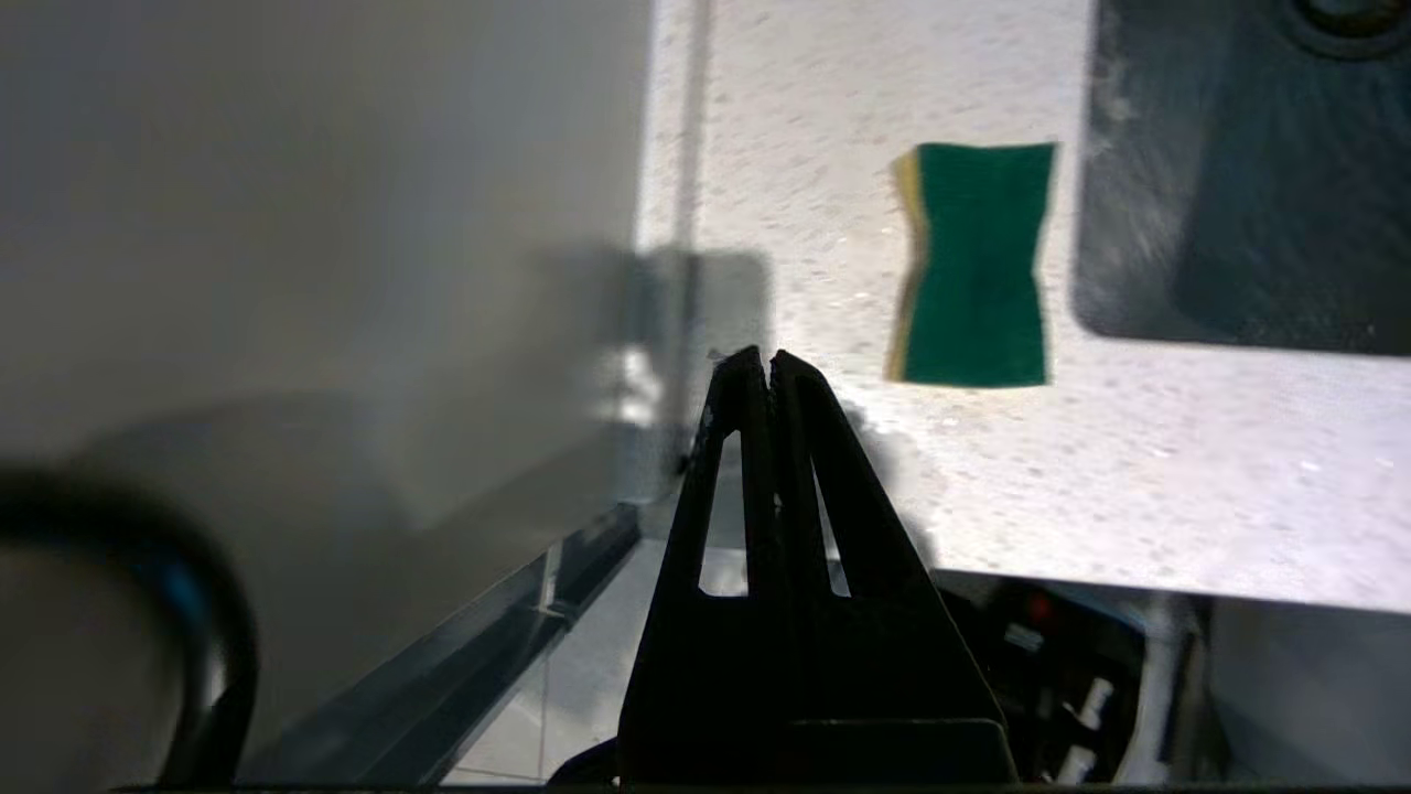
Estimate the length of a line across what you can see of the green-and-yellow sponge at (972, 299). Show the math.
Actual size ≈ 9.4 cm
Opposite edges: (970, 387), (976, 147)
Apparent size = √((976 − 970)² + (387 − 147)²) = 240 px
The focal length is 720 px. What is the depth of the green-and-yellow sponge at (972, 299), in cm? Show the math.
Distance = focal length × actual size ÷ apparent size = 720 × 9.4 ÷ 240 = 28.2 cm
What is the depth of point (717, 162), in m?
0.29
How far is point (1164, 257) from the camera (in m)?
0.48
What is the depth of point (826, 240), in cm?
29.0
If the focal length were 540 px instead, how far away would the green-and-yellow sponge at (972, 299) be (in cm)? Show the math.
Distance = focal length × actual size ÷ apparent size = 540 × 9.4 ÷ 240 = 21.1 cm
